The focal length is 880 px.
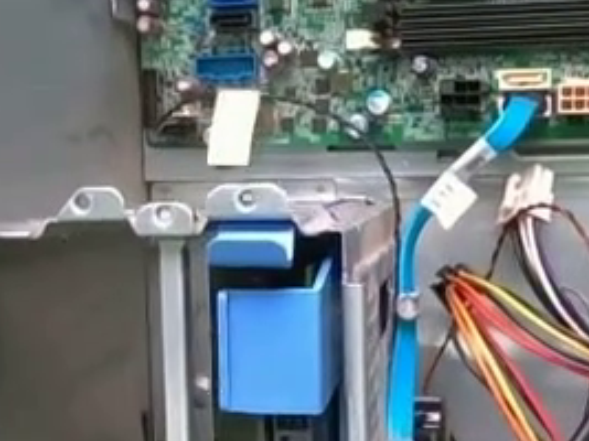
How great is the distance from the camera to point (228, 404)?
18.1 centimetres

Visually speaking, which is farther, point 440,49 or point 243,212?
point 440,49

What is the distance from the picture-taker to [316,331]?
178 mm

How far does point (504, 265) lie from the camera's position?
31.3cm

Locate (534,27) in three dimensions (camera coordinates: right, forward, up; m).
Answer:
(0.082, 0.294, 0.065)

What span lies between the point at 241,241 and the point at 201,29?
0.540ft

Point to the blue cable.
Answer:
[404, 386]

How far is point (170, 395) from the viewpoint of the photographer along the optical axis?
0.619 feet

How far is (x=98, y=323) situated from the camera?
0.298m

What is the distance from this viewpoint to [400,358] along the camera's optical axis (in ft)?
0.838

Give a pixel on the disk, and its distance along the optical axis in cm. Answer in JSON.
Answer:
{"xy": [274, 351], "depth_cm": 18.0}

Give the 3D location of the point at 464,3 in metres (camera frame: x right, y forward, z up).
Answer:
(0.058, 0.299, 0.075)

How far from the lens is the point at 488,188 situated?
0.315 metres

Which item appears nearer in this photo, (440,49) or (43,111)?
(43,111)

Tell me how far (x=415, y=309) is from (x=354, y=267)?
0.216 ft

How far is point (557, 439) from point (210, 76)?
0.560 feet

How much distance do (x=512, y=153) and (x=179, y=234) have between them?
16.8 centimetres

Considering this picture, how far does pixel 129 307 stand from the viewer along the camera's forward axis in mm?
325

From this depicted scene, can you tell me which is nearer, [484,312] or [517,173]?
[484,312]
